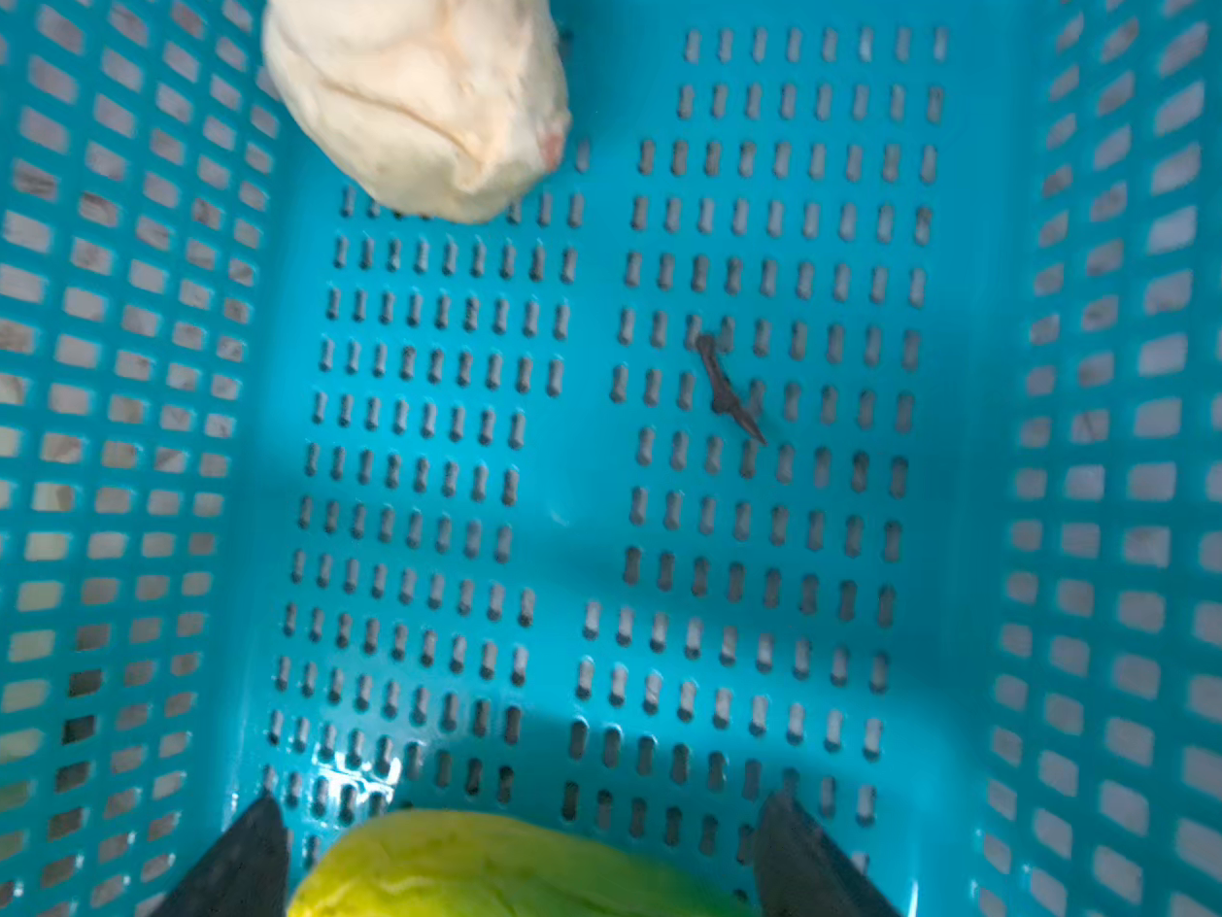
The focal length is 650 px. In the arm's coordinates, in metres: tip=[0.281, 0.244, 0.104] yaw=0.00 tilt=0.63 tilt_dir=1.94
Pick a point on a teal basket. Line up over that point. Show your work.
Teal basket: at (220, 484)
Where the gripper would land: (593, 695)
Error right in the picture ≈ -0.105 m
Error up in the picture ≈ 0.055 m
Picture right, in the arm's axes = (cos(yaw), sin(yaw)) = (cos(0.00), sin(0.00)) = (1.000, 0.000)
Picture up, in the arm's axes = (-sin(yaw), cos(yaw)) = (0.000, 1.000)
Move = error right × picture right + error up × picture up = -0.105 × (1.000, 0.000) + 0.055 × (0.000, 1.000) = (-0.105, 0.055) m
Target = tip + move = (0.281, 0.244) + (-0.105, 0.055) = (0.176, 0.299) m
Length of the move = √((-0.105)² + 0.055²) = 0.119 m
Already lined up (within 0.02 m)? 0.119 ≥ 0.02, so no
